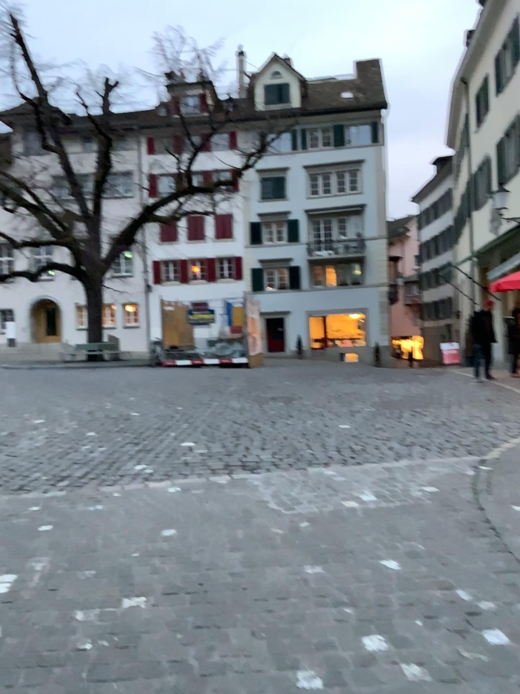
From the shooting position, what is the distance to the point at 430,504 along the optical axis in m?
4.07

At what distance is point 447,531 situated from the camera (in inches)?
141

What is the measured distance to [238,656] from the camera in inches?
89.6

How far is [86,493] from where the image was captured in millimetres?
4461

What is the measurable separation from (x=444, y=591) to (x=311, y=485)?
1824mm

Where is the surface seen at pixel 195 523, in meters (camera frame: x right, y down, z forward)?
(-0.42, 1.20, 3.80)

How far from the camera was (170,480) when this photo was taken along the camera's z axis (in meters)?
4.78

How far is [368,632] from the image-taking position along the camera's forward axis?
97.1 inches

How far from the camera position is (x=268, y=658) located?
2.26 m

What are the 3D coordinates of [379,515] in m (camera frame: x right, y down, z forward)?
(0.81, 1.18, 3.90)

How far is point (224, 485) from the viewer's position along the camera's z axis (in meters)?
4.63

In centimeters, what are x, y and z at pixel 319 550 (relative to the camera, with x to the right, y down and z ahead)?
(35, 121, 333)

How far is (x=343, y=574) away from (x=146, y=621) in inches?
41.0

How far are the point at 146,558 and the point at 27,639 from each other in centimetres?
89

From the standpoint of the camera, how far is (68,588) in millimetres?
2902
